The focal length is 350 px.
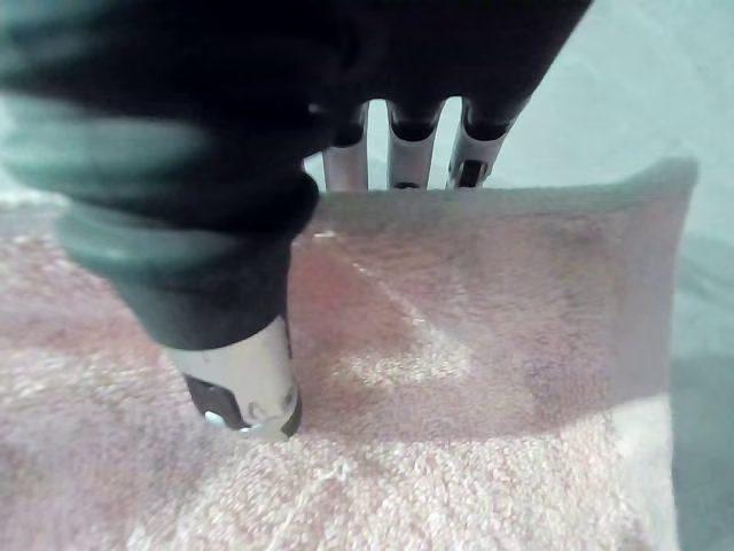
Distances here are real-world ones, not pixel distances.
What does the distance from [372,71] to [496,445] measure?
0.116 meters

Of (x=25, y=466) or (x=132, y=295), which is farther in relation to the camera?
(x=25, y=466)

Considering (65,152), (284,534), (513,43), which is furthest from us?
(284,534)

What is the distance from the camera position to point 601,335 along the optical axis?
0.404 ft

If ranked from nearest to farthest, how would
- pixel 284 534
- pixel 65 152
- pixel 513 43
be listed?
1. pixel 65 152
2. pixel 513 43
3. pixel 284 534

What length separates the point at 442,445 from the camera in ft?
0.389

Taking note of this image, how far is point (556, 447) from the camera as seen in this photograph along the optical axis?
115 millimetres

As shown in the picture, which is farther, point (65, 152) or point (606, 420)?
point (606, 420)

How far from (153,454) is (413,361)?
88 mm

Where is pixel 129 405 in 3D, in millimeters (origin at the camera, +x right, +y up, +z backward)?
(-78, -40, -116)

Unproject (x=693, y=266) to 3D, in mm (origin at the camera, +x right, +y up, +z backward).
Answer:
(133, 9, -135)

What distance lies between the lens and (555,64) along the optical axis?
17.7 centimetres

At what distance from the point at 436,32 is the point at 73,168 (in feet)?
0.189

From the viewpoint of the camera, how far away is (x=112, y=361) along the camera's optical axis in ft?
0.395

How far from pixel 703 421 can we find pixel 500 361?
7.5 cm

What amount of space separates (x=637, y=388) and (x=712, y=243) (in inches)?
2.69

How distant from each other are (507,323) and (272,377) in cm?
7.7

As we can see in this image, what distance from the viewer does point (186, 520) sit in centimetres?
10.0

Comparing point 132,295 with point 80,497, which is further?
point 80,497

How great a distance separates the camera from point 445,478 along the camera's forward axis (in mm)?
114

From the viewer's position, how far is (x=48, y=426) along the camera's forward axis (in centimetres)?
11.3

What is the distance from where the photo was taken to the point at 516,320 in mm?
115

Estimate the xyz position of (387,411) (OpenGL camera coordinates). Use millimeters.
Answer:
(10, -46, -128)
